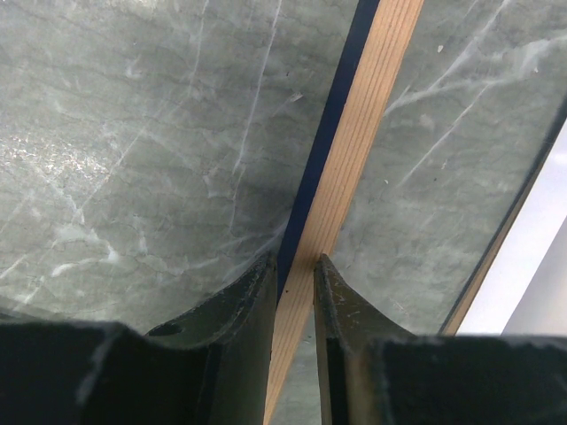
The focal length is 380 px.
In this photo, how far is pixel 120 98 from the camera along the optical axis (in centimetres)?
13.1

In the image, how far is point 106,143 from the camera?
0.446 ft

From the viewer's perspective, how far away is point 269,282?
12.4 cm

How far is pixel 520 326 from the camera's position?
0.226 meters

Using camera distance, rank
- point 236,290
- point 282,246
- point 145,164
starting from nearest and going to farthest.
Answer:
point 236,290 < point 145,164 < point 282,246

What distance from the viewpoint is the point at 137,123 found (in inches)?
5.34

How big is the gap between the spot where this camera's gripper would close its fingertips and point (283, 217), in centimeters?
2.2

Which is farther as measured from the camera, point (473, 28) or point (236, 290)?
point (473, 28)

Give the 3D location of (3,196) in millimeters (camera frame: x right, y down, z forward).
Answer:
(-94, -5, 135)

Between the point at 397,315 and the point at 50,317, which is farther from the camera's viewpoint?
the point at 397,315

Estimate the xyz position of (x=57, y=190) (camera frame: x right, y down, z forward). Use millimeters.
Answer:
(-79, -8, 138)

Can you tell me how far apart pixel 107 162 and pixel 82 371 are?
0.388 ft

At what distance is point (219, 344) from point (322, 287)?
4.7 centimetres

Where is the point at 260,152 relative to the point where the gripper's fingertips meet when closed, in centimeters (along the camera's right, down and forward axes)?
(-1.4, -4.2, 0.0)

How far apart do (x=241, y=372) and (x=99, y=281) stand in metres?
0.100

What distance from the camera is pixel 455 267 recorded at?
198 millimetres

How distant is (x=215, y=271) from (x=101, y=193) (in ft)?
0.177

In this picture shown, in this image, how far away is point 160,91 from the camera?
0.437ft

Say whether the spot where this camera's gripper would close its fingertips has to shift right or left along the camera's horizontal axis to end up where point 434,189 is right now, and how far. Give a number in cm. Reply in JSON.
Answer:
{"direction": "right", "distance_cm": 6.6}

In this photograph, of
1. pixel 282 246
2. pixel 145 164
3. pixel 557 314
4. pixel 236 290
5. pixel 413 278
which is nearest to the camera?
pixel 236 290

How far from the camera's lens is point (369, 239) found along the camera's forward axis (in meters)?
0.178

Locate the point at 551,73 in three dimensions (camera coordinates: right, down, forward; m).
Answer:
(0.122, -0.064, 0.164)

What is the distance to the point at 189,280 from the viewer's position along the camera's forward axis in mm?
164

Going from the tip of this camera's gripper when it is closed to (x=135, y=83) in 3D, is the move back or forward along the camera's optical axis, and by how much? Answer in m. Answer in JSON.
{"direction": "back", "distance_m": 0.019}

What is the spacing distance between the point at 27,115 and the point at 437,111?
152mm

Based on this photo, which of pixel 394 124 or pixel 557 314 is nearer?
pixel 394 124

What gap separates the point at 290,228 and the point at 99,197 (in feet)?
0.241
